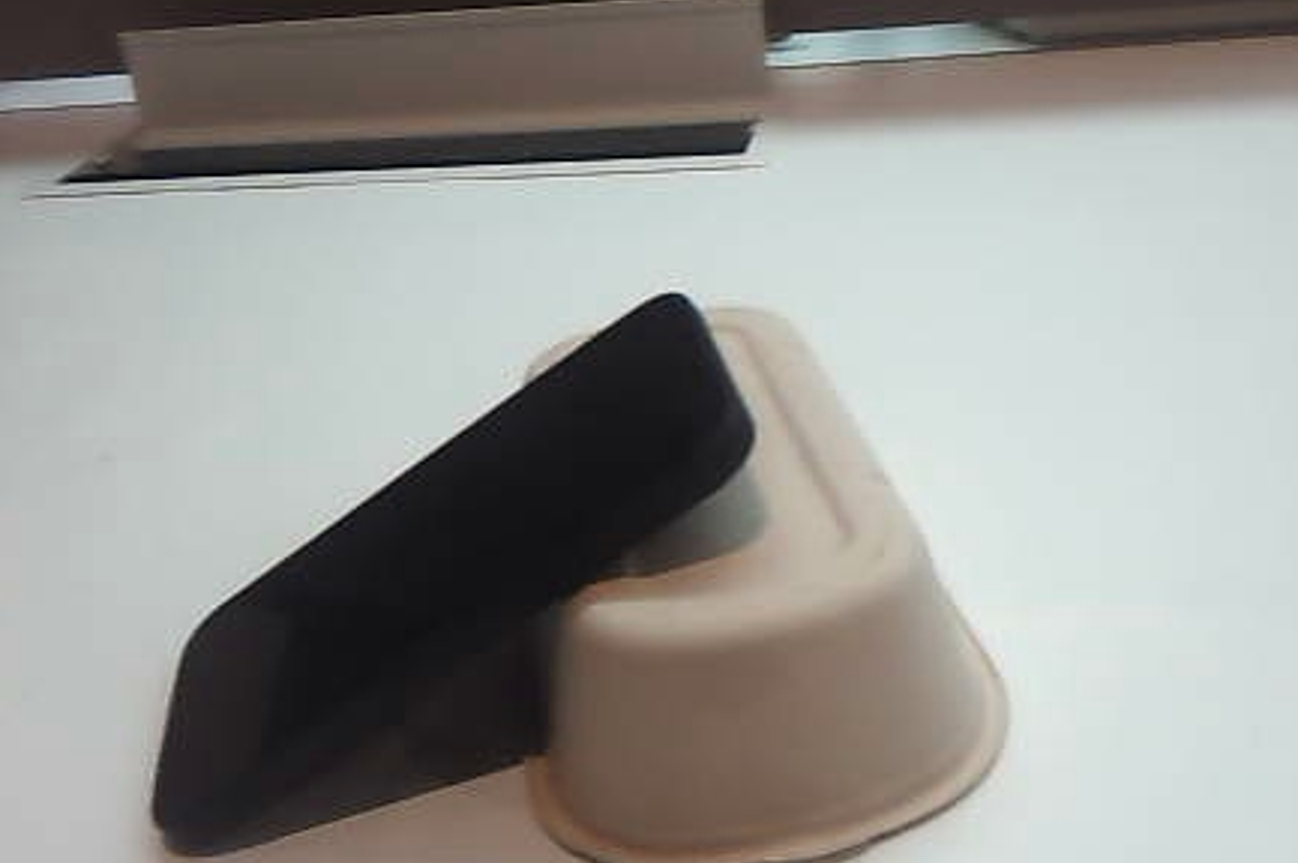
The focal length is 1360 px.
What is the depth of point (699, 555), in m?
0.302
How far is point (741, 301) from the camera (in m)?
0.535
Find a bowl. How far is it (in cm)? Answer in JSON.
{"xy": [786, 690], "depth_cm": 28.7}
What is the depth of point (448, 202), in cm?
66.0
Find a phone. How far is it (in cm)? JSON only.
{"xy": [457, 573], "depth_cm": 31.1}
